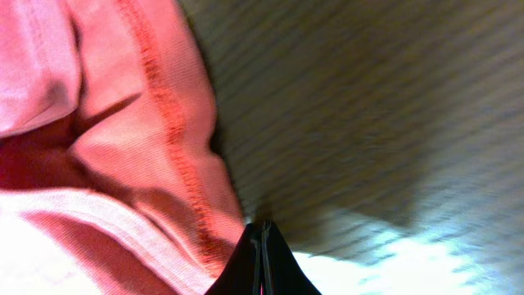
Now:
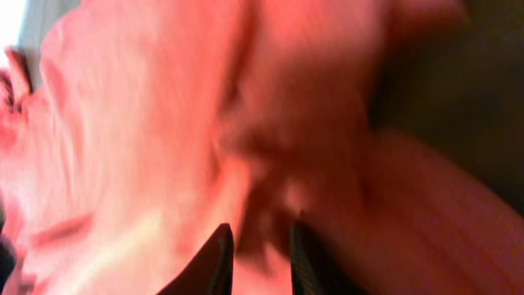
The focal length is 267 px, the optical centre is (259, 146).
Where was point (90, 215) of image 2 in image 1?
out of view
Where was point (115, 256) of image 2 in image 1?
out of view
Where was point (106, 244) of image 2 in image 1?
out of view
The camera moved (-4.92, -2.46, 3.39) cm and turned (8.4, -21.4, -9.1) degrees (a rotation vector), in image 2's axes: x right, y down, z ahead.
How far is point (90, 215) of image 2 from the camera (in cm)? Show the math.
Same point in image 1: out of view, so can't triangulate
Estimated depth ≈ 23.3 cm
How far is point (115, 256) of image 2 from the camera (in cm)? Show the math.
Same point in image 1: out of view, so can't triangulate
Estimated depth ≈ 19.9 cm
